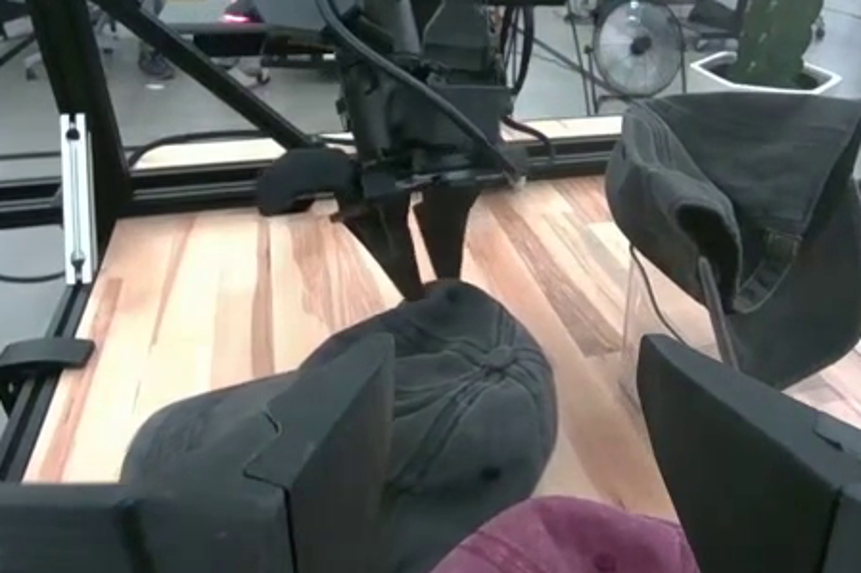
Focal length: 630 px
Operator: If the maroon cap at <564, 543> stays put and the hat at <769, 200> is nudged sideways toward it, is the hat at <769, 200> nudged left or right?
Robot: left
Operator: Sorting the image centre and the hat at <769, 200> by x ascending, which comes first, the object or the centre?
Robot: the centre
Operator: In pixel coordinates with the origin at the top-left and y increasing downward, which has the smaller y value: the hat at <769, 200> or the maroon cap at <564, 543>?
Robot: the hat
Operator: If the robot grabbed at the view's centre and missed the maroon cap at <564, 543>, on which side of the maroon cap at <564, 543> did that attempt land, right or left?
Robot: left
